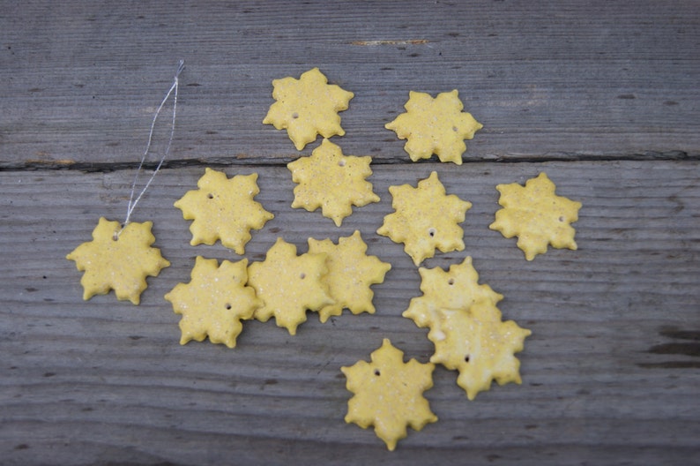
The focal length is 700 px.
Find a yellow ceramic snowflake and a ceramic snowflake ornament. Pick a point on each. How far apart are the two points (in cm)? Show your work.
Yellow ceramic snowflake: at (389, 394), depth ≈ 37.3 cm
Ceramic snowflake ornament: at (118, 259), depth ≈ 40.3 cm
Difference across the image ≈ 16.9 cm
Depth difference = 40.3 - 37.3 = 3.0 cm
Distance = √(difference across the image² + depth difference²) = √(16.9² + 3.0²) = 17.2 cm
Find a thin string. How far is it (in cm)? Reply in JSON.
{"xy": [148, 146], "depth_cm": 43.5}
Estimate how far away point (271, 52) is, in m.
0.457
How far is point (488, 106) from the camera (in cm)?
43.9
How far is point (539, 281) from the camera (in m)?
0.399
